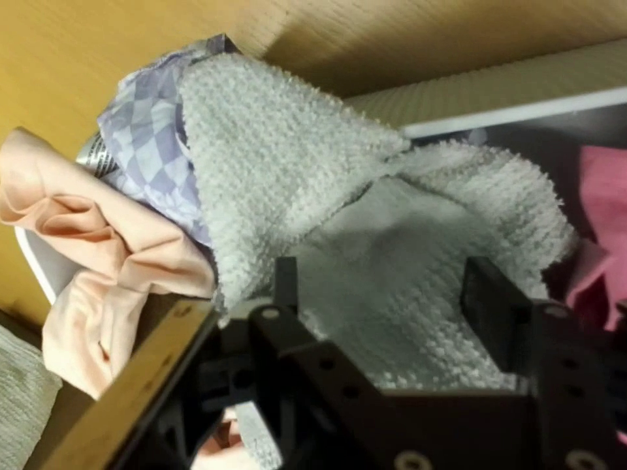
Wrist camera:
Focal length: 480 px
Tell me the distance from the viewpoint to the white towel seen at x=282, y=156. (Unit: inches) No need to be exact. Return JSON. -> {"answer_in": 7}
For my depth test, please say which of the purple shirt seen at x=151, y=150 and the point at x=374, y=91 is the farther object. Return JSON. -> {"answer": "point at x=374, y=91"}
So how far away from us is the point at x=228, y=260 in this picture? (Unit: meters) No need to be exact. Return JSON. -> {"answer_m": 0.18}
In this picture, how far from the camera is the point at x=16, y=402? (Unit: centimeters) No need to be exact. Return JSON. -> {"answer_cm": 48}
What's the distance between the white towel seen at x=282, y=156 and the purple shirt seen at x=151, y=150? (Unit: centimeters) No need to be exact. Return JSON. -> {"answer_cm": 7}
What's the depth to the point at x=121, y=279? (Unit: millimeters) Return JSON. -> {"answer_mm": 242}
